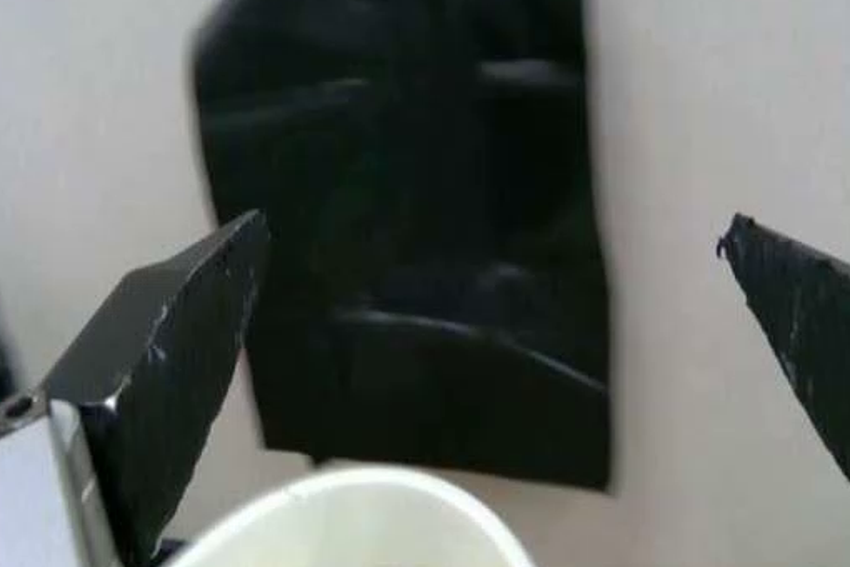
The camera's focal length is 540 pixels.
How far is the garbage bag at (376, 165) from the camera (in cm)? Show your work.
True size ≈ 28.7 cm
Edge pixels: (207, 173), (588, 157)
Apparent size = √((588 − 207)² + (173 − 157)²) = 381 px
Distance = focal length × true size ÷ apparent size = 540 × 28.7 ÷ 381 = 40.7 cm
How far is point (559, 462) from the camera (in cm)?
41.2
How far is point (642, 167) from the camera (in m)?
0.407
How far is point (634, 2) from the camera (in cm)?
38.2
